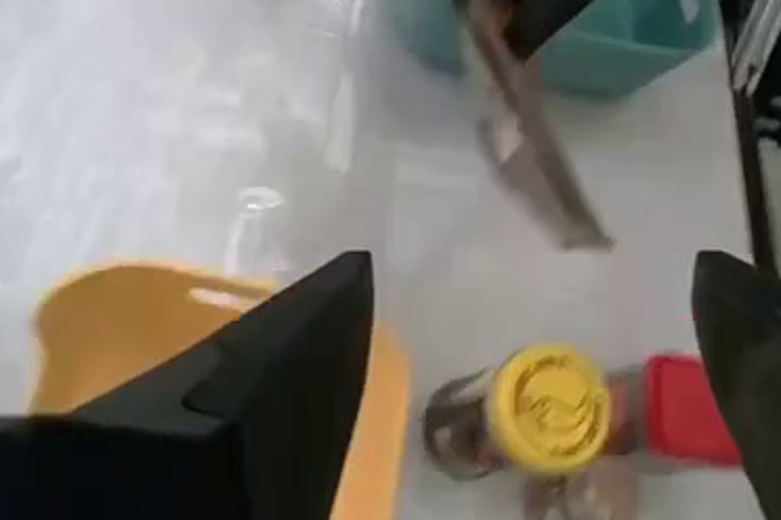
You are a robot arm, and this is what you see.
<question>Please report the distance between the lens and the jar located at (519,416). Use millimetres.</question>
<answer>262 millimeters</answer>
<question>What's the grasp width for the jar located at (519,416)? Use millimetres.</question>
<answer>42 millimeters</answer>
